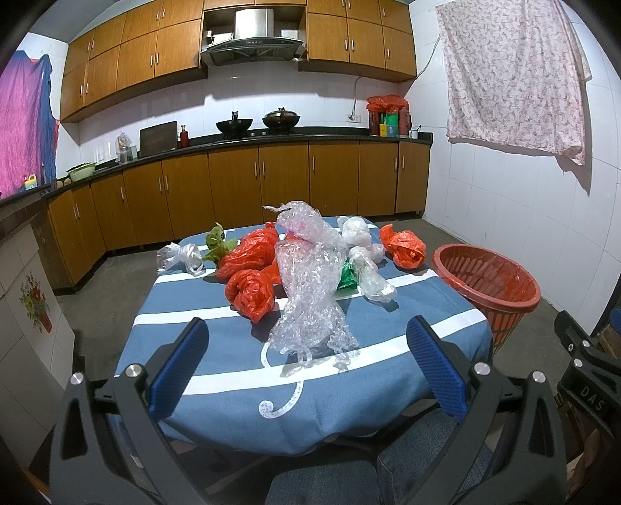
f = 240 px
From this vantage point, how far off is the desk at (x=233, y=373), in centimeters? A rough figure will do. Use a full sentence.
Relative to the camera, the desk at (x=233, y=373) sits at a depth of 24 centimeters.
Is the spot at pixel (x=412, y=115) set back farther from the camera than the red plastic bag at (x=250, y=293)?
yes
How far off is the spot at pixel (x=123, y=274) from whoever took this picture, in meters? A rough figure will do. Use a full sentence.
Measured from the camera, the spot at pixel (x=123, y=274) is 1.37 meters away.
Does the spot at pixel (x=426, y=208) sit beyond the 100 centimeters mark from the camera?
yes
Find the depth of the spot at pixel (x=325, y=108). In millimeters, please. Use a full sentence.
The camera is separated from the spot at pixel (x=325, y=108) by 2019 millimeters.
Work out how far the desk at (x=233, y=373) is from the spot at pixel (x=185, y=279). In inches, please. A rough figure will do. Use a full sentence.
The estimated distance from the spot at pixel (x=185, y=279) to the desk at (x=233, y=373) is 10 inches.
